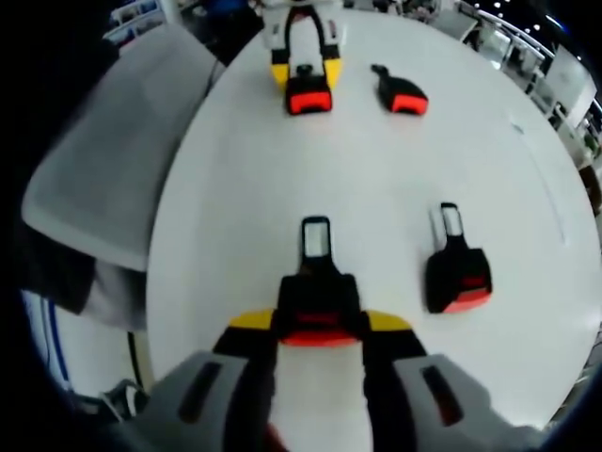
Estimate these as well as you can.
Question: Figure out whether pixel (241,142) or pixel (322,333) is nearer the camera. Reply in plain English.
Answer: Looking at pixel (322,333) and pixel (241,142), what sits nearer the lens is pixel (322,333).

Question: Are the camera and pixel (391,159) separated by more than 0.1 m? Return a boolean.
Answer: True

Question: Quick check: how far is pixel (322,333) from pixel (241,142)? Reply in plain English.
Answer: The distance separating pixel (322,333) and pixel (241,142) is roughly 0.202 m.

